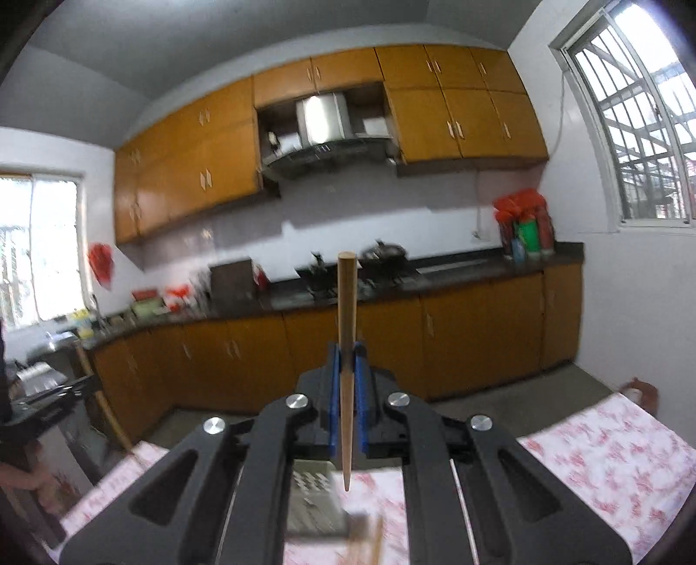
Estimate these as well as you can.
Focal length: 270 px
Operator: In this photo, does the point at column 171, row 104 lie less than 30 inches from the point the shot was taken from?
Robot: No
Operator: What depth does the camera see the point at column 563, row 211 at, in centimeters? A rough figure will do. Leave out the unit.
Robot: 133
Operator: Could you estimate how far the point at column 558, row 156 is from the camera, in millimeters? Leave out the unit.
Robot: 1216
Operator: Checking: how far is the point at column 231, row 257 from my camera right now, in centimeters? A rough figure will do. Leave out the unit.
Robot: 201
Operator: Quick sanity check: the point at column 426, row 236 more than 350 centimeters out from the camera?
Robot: No
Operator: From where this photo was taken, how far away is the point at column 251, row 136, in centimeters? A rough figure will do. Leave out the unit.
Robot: 150
